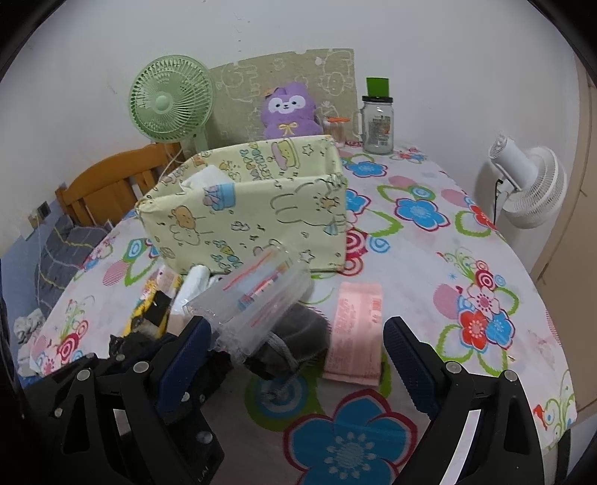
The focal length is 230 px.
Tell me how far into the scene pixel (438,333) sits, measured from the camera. 154 mm.
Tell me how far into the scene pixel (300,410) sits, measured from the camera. 129 mm.
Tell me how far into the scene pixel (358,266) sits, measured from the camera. 223 mm.
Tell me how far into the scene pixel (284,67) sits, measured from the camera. 463 mm.
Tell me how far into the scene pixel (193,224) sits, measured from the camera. 187 mm.
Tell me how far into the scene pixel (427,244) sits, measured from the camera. 232 mm.
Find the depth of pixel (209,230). 191 mm.
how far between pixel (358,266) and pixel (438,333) 102 mm.
